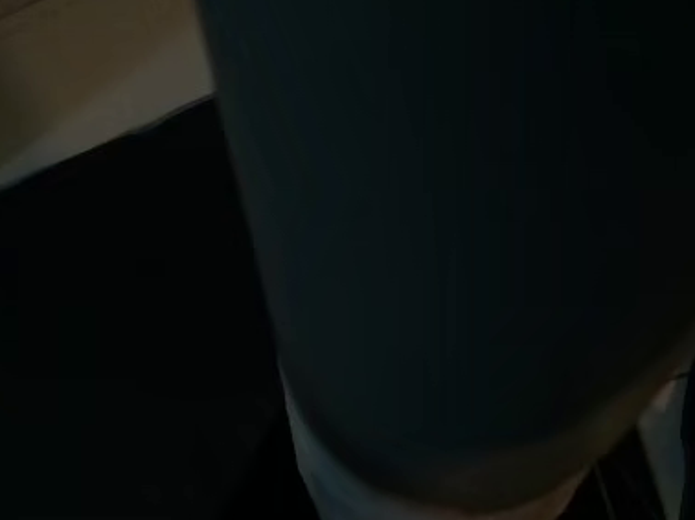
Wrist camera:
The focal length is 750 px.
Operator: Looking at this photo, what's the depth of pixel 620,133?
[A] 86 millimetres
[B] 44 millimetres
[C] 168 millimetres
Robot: B
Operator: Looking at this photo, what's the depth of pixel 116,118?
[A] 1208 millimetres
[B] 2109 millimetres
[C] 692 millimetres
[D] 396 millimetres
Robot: C
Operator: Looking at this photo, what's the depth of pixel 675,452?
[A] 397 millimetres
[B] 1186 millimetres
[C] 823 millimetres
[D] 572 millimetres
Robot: D
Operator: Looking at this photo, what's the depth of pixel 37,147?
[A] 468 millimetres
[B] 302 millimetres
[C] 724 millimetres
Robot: C
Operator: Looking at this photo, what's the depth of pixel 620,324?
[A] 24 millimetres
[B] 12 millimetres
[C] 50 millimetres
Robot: C
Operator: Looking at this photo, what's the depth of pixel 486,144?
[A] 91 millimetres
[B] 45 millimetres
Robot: B
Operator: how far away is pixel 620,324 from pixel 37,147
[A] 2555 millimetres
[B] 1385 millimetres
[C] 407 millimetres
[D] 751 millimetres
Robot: D
